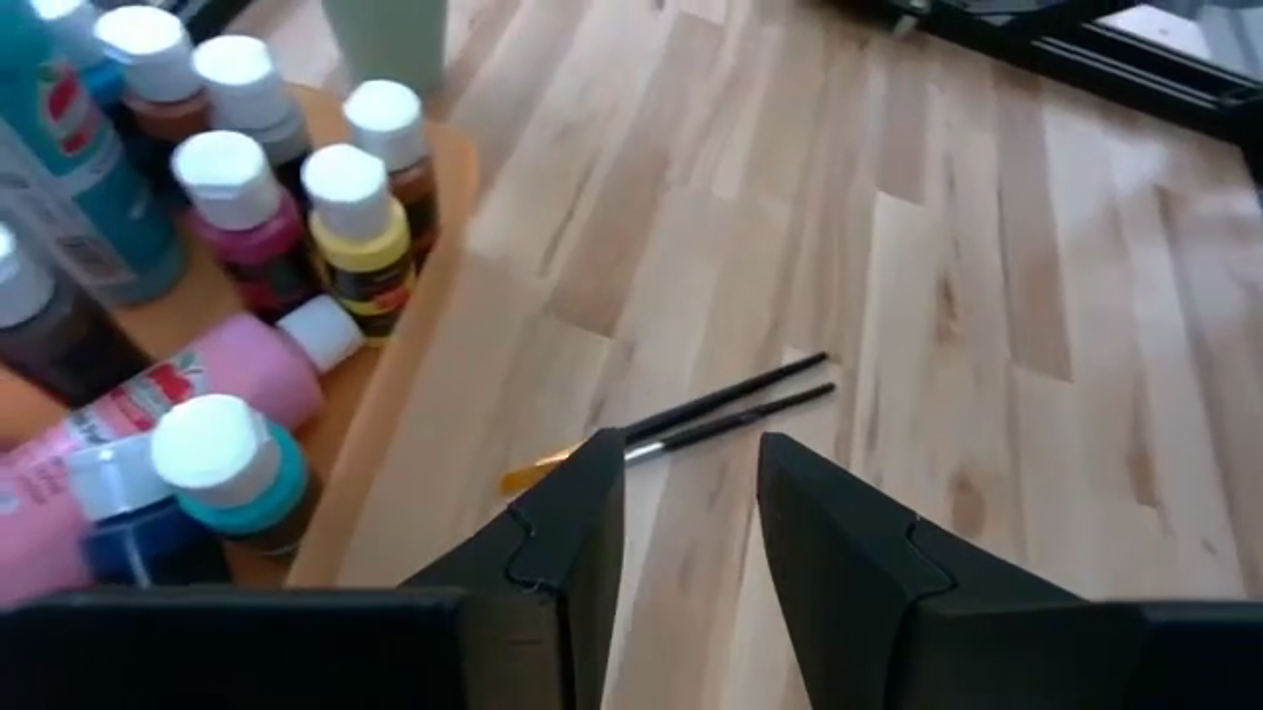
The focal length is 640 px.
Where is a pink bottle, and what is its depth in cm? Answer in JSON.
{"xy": [247, 219], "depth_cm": 22.0}
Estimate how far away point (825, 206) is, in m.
0.404
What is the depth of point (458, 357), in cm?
30.3
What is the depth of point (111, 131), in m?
0.232
